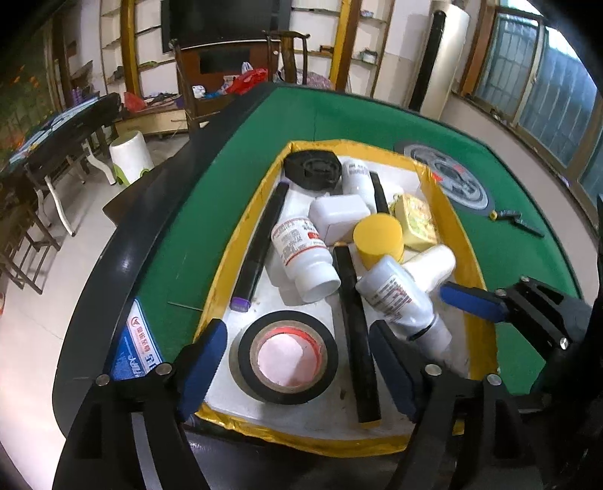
### Depth comparison between point <212, 440> and point <376, 91>: which is farther?
Point <376, 91>

### I need to know: is point <111, 188> over 800 millimetres from the camera? (yes/no)
Yes

### What depth would a depth sensor at the camera report for the tray at <241, 241>? Don't use digits. It may not be in the frame, in which case answer "null".
One hundred sixty-three millimetres

### Where in the image can you see the glossy yellow plastic jar? It may not be in the frame, in which case answer "null".
<378, 237>

### Depth reading at the shiny black tape roll? Don't use digits. It may not be in the frame, in which case answer "null".
One hundred forty-three millimetres

